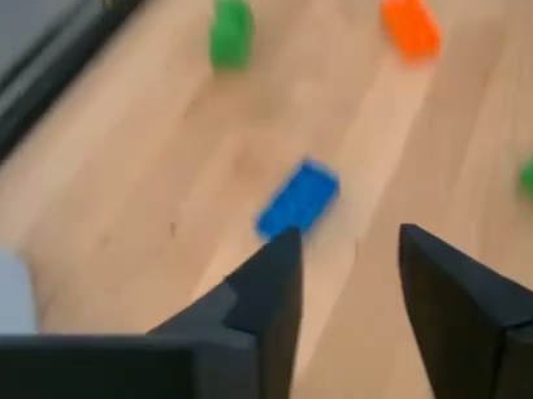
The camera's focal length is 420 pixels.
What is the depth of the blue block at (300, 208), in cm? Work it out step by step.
True size ≈ 3.5 cm
Endpoints: (278, 190), (317, 221)
Size in the image = sqrt((317 - 278)^2 + (221 - 190)^2) = 50 px
Distance = focal length * true size / size in the image = 420 * 3.5 / 50 = 29.4 cm
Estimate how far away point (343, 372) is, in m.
0.26
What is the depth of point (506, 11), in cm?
39.5
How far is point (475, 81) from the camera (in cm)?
36.1
